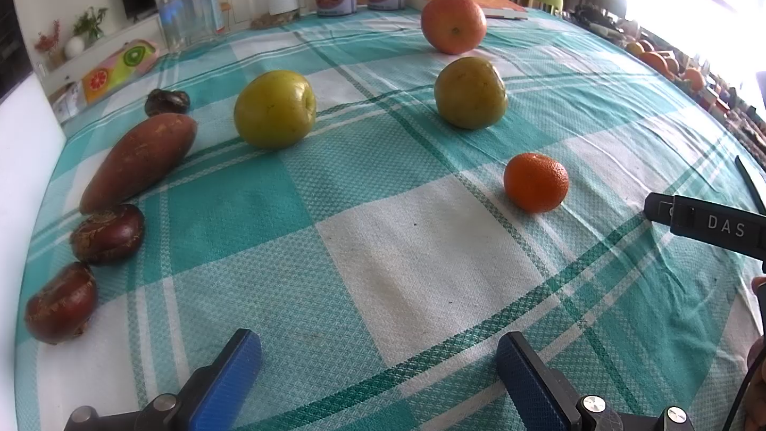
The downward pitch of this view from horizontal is 48°.
